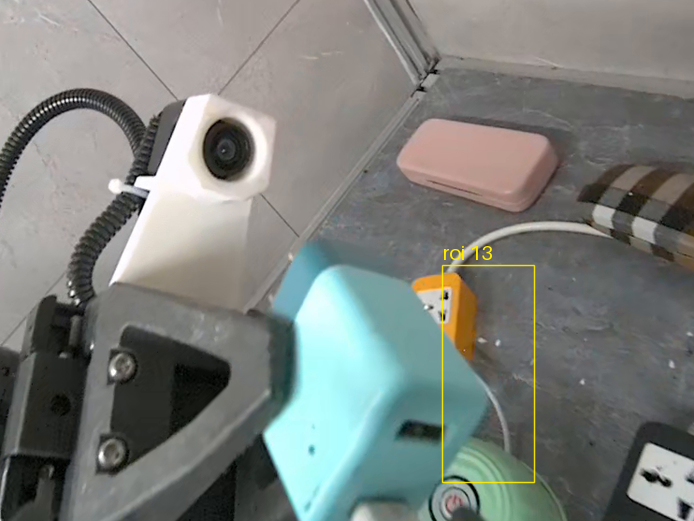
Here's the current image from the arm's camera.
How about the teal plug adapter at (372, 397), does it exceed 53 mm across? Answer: No
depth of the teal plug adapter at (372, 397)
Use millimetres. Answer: Approx. 111 mm
